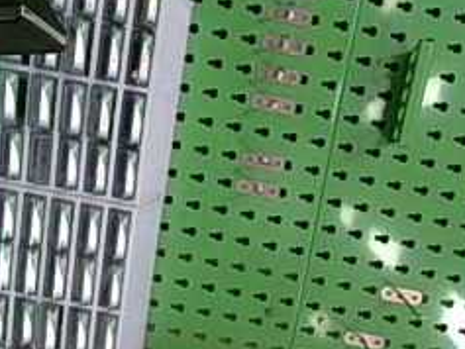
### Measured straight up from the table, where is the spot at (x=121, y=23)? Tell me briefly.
Its height is 0.0 inches.

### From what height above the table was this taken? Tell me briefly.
It's 24.9 inches up.

